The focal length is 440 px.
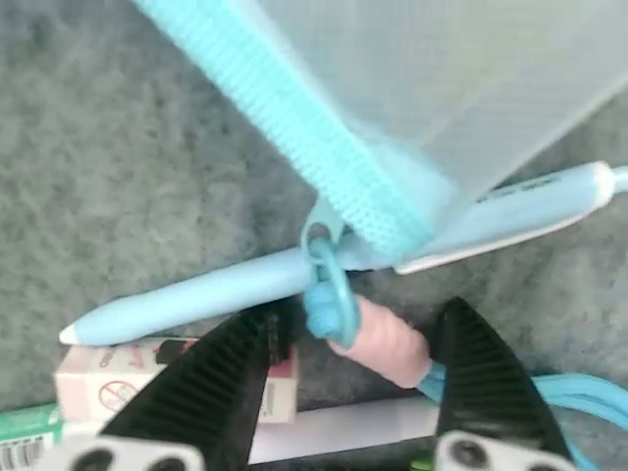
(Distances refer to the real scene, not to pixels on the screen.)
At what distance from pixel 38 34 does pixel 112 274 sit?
5.4cm

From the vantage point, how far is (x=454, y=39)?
0.293ft

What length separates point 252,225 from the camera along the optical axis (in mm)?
105

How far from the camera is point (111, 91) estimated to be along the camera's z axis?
9.1 cm

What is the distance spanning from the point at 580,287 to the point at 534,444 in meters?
0.05

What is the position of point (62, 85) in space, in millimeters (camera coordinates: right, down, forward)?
(-53, -31, 90)

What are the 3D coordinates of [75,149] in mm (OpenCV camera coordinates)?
(-54, -19, 96)

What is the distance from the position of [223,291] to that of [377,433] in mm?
68

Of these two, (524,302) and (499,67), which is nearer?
(499,67)

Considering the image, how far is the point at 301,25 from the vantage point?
0.09 meters

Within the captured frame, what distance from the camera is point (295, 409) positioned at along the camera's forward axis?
0.14m

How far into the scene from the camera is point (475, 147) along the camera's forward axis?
0.10 metres

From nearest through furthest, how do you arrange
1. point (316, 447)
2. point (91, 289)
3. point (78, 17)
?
point (78, 17) < point (91, 289) < point (316, 447)

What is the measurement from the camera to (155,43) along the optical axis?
8.7 cm

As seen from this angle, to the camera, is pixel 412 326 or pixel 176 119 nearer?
pixel 176 119

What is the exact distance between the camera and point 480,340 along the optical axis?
0.10m

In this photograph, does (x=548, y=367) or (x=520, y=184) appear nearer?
(x=520, y=184)

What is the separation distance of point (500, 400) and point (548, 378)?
2.01 inches

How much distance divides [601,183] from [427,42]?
5.0 centimetres

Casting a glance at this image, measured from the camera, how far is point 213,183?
0.327ft

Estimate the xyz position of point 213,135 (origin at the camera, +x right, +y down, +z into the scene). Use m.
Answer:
(-0.024, -0.021, 0.095)

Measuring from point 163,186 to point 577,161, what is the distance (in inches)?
3.70

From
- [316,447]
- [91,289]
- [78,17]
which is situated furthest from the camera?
[316,447]
